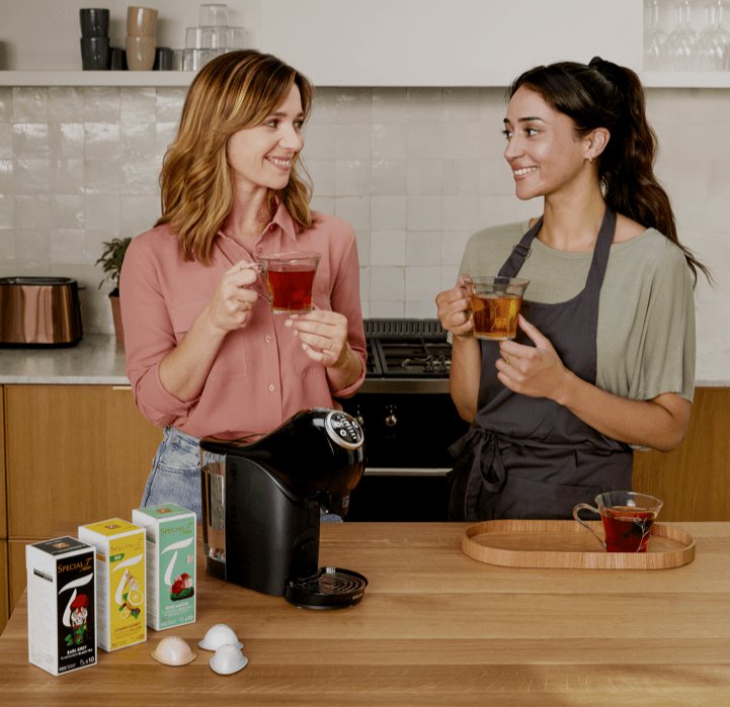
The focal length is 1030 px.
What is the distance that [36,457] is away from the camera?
9.82 ft

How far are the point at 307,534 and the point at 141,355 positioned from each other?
0.59 m

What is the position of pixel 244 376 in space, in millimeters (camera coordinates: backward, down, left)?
(-1935, 44, 227)

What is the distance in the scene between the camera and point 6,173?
3514 mm

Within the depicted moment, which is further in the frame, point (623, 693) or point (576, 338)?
point (576, 338)

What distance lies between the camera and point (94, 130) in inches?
138

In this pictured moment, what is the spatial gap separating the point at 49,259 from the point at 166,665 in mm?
2530

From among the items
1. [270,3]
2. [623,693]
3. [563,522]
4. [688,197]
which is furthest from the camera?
[688,197]

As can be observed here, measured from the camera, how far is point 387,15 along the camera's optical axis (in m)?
3.00

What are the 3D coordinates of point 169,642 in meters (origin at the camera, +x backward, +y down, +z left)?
(-1.30, 0.37, 0.25)

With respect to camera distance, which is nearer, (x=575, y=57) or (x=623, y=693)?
(x=623, y=693)

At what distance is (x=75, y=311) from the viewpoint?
3340 millimetres

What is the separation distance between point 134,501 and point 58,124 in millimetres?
1351

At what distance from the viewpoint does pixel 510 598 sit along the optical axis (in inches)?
59.1

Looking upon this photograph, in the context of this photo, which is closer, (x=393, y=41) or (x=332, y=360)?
(x=332, y=360)

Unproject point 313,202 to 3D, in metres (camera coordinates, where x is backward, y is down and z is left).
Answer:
(-3.54, -0.52, 0.18)

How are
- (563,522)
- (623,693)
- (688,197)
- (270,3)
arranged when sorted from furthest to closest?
1. (688,197)
2. (270,3)
3. (563,522)
4. (623,693)

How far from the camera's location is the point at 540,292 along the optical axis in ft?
6.86

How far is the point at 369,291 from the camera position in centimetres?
360

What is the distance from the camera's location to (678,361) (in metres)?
1.98

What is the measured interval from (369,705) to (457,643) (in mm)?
198

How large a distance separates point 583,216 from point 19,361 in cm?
184

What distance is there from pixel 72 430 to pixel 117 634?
1.74m
